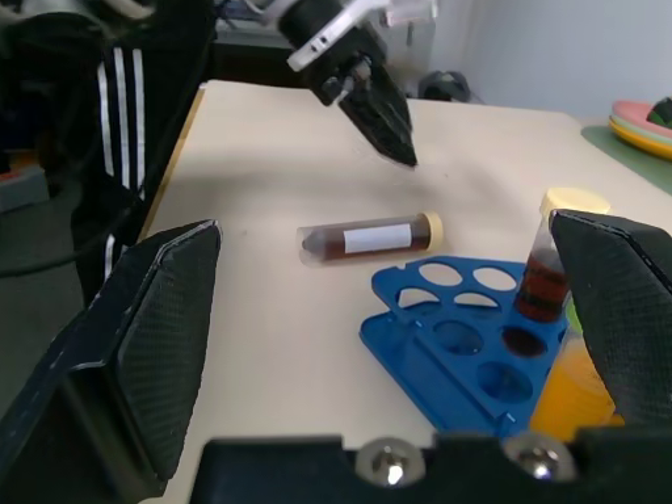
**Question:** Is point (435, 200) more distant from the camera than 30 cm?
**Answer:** Yep

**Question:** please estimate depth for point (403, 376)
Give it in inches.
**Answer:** 12.0 in

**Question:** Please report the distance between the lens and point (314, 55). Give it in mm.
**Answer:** 353 mm

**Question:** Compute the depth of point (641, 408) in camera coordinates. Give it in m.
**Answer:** 0.074 m

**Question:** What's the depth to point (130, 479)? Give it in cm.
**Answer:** 7.0 cm

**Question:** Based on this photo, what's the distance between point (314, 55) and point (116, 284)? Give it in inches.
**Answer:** 12.4 in

